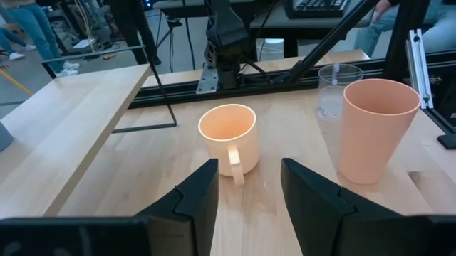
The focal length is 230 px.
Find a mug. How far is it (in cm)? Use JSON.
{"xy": [226, 124], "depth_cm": 37.9}
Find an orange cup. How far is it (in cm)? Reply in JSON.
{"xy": [380, 100], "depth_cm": 29.2}
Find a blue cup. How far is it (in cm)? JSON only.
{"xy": [5, 135], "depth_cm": 28.1}
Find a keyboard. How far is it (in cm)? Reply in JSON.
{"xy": [308, 11], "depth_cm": 66.9}
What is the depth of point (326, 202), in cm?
6.6
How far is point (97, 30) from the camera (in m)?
3.774
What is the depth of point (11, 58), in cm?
402.1
